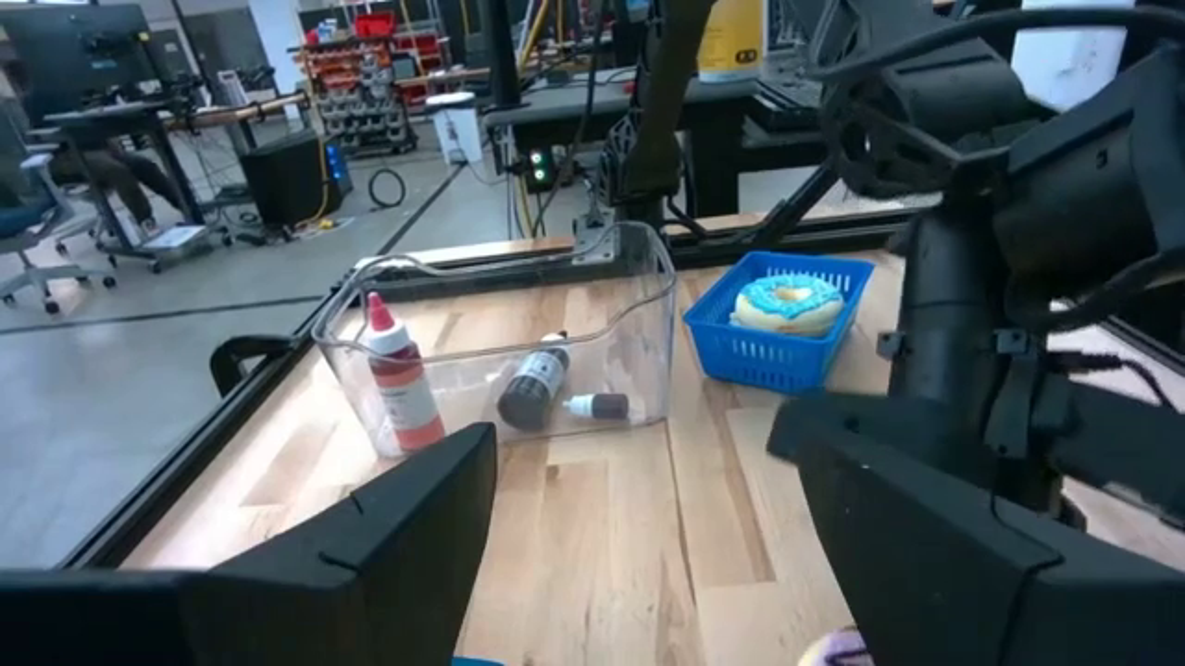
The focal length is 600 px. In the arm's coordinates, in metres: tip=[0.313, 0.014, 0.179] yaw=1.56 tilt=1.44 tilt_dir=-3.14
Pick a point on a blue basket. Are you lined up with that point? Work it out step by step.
Blue basket: pixel (780, 361)
Where the gripper would land if lowered straight down: below the image
Offset right in the image ~ 0.102 m
Offset up in the image ~ 0.293 m
Image right, in the arm's axes = (cos(yaw), sin(yaw)) = (cos(1.56), sin(1.56)) = (0.011, 1.000)
Image up, in the arm's axes = (-sin(yaw), cos(yaw)) = (-1.000, 0.011)
Move = offset right * image right + offset up * image up = 0.102 * (0.011, 1.000) + 0.293 * (-1.000, 0.011) = (-0.292, 0.105) m
Target = tip + move = (0.313, 0.014) + (-0.292, 0.105) = (0.021, 0.119) m
Length of the move = sqrt((-0.292)**2 + 0.105**2) = 0.310 m
Lined up (within 0.02 m)? 0.310 >= 0.02, so no
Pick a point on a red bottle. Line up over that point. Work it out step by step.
Red bottle: pixel (400, 380)
Where the gripper would land if lowered straight down: below the image
Offset right in the image ~ -0.164 m
Offset up in the image ~ 0.263 m
Image right, in the arm's axes = (cos(yaw), sin(yaw)) = (cos(1.56), sin(1.56)) = (0.011, 1.000)
Image up, in the arm's axes = (-sin(yaw), cos(yaw)) = (-1.000, 0.011)
Move = offset right * image right + offset up * image up = -0.164 * (0.011, 1.000) + 0.263 * (-1.000, 0.011) = (-0.265, -0.161) m
Target = tip + move = (0.313, 0.014) + (-0.265, -0.161) = (0.048, -0.147) m
Length of the move = sqrt((-0.265)**2 + (-0.161)**2) = 0.310 m
Lined up before the move (within 0.02 m)? 0.310 >= 0.02, so no
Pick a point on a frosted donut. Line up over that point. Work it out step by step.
Frosted donut: pixel (787, 304)
Where the gripper would land if lowered straight down: below the image
Offset right in the image ~ 0.116 m
Offset up in the image ~ 0.324 m
Image right, in the arm's axes = (cos(yaw), sin(yaw)) = (cos(1.56), sin(1.56)) = (0.011, 1.000)
Image up, in the arm's axes = (-sin(yaw), cos(yaw)) = (-1.000, 0.011)
Move = offset right * image right + offset up * image up = 0.116 * (0.011, 1.000) + 0.324 * (-1.000, 0.011) = (-0.323, 0.120) m
Target = tip + move = (0.313, 0.014) + (-0.323, 0.120) = (-0.010, 0.134) m
Length of the move = sqrt((-0.323)**2 + 0.120**2) = 0.345 m
Lined up before the move (within 0.02 m)? 0.345 >= 0.02, so no
